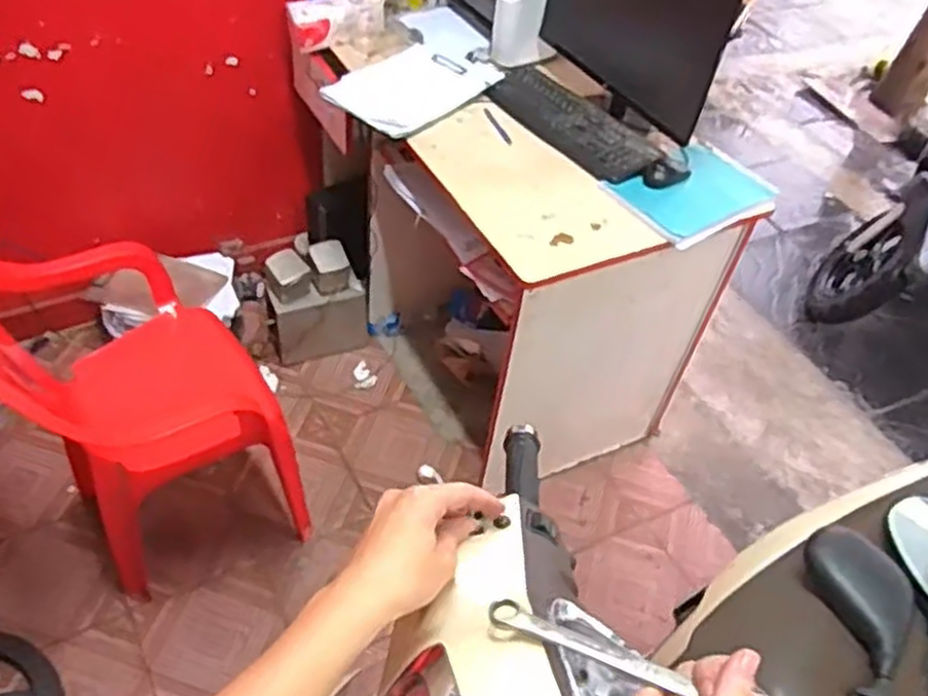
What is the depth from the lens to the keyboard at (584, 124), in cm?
163.2
